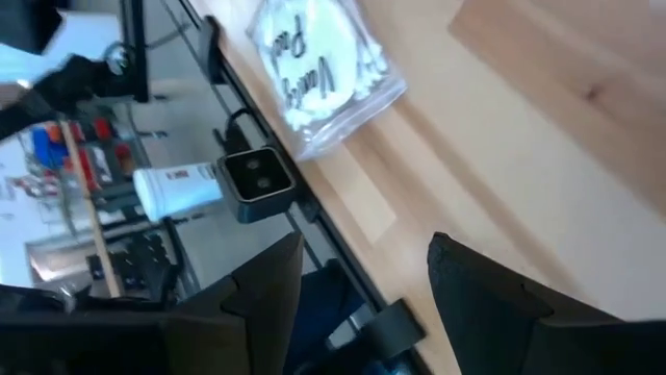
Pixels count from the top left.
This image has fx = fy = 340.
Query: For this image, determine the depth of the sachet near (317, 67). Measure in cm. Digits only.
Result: 19.6
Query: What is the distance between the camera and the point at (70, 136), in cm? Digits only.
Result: 298.9
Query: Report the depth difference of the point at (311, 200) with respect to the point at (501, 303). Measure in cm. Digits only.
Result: 18.3
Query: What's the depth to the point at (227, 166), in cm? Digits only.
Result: 23.9
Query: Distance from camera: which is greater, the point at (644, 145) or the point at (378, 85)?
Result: point at (378, 85)
